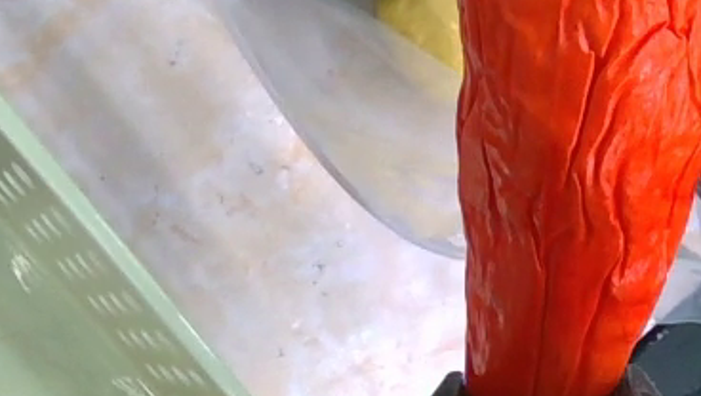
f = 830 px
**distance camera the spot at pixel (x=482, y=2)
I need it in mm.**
96 mm

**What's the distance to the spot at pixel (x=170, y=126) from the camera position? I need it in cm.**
34.1 cm

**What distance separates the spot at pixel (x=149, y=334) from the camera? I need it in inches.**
10.7 in

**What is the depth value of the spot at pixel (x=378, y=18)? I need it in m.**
0.331 m

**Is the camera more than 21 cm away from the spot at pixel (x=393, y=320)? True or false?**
true

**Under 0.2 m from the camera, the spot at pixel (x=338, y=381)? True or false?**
false

